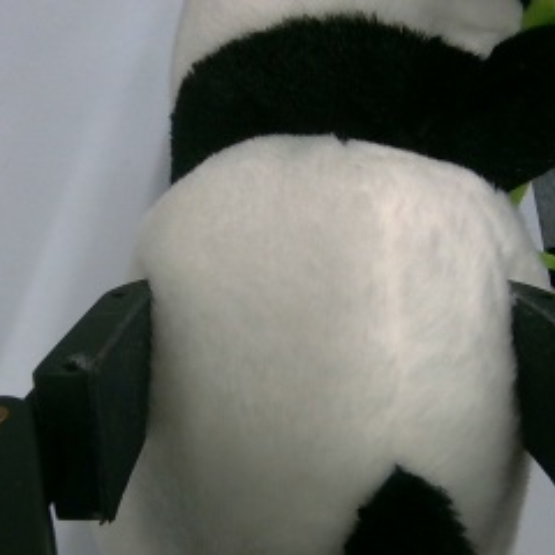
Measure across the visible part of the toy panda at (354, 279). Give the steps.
True span ≈ 7.1 cm
Edges: (137, 257), (509, 296)
Span in pixels = √((509 - 137)² + (296 - 257)²) = 374 px
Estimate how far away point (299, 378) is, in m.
0.082
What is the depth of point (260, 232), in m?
0.090
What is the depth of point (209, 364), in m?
0.087
